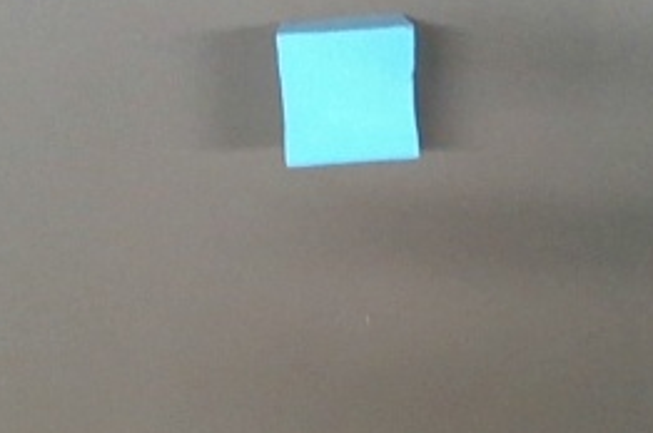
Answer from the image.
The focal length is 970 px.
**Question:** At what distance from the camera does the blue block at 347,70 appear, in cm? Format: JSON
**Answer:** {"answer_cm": 42.9}

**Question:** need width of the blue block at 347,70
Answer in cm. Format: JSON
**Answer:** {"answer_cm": 5.8}

